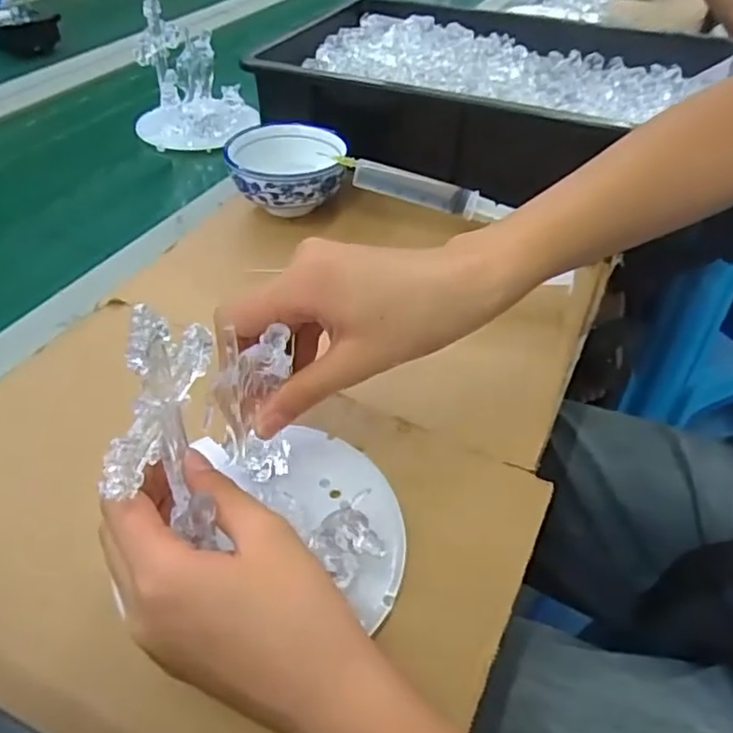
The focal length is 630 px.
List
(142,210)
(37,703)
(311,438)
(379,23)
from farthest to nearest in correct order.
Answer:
(379,23) > (142,210) > (311,438) > (37,703)

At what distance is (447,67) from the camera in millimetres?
638

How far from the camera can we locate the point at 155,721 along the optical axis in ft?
0.788

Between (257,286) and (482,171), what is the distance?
22.0cm

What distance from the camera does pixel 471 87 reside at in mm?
639

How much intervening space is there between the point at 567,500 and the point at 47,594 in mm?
371

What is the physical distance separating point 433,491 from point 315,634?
12.5cm

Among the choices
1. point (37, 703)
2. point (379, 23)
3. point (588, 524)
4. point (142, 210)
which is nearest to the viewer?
point (37, 703)

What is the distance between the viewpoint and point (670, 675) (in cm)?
37.3

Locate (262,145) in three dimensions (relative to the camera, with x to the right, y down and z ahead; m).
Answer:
(-0.090, -0.191, 0.527)

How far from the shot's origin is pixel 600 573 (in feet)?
1.591

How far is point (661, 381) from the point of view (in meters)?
1.195

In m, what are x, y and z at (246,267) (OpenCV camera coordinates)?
(-0.087, -0.072, 0.446)

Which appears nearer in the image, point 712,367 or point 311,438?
point 311,438

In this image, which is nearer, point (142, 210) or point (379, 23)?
point (142, 210)

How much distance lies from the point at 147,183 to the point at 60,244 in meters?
0.119

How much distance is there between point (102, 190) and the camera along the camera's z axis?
0.570m

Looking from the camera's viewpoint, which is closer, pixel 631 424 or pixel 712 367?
pixel 631 424

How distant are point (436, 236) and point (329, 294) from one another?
26.6 centimetres

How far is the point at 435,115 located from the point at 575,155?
11.3 centimetres

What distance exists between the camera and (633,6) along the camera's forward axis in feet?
3.250

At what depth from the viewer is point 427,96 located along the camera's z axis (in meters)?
0.481

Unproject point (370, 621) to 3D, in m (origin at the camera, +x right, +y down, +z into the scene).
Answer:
(0.001, 0.105, 0.270)
